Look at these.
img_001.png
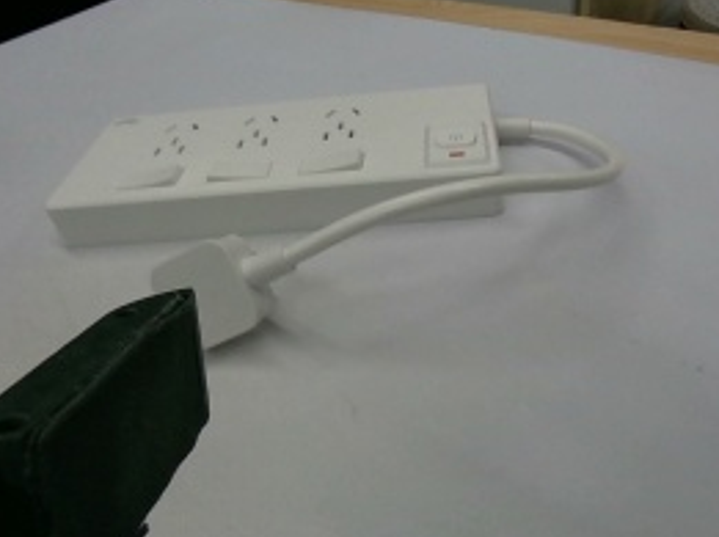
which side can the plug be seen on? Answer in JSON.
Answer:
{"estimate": "left"}
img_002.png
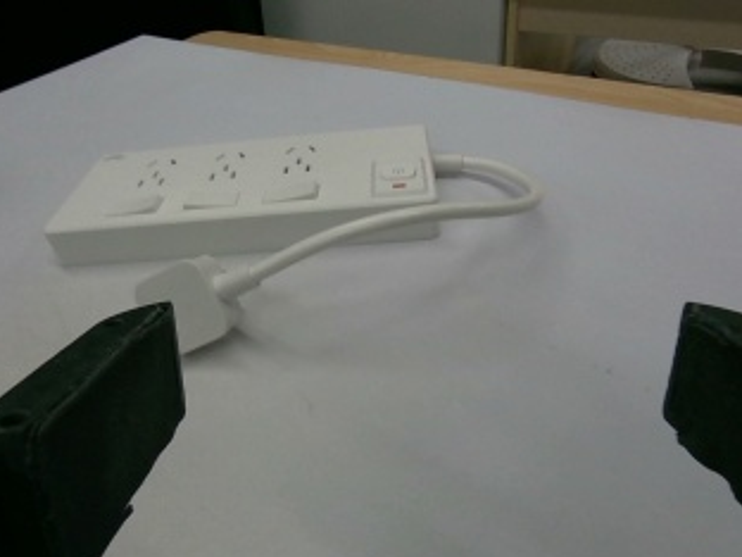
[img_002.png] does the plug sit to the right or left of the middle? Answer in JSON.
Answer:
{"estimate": "left"}
